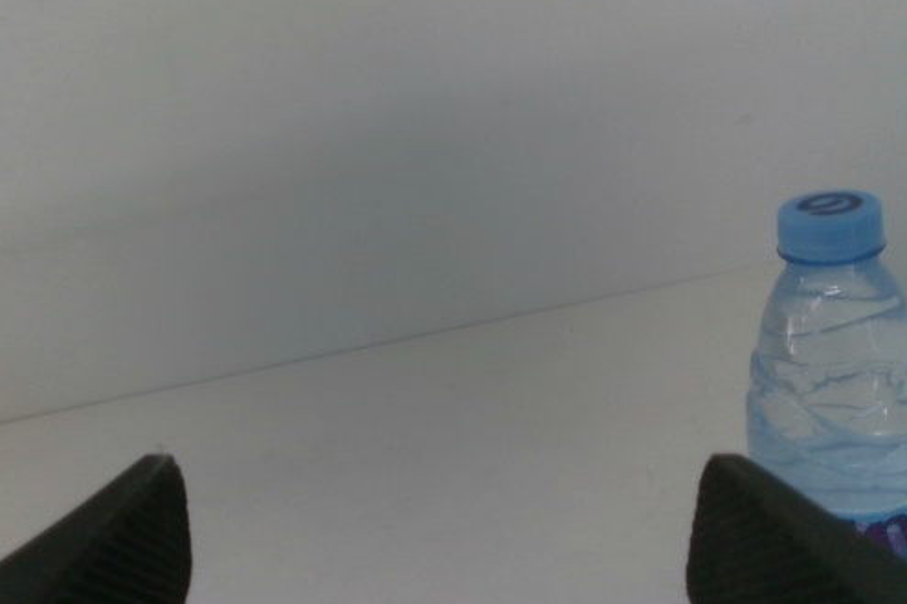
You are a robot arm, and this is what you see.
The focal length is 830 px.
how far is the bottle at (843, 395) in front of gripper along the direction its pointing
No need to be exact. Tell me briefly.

The approach-axis offset between the TCP and the bottle at (843, 395) is 15 centimeters.

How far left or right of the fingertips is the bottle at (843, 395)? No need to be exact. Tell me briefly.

To be in line with the bottle at (843, 395), the fingertips should slide 14 centimeters right.

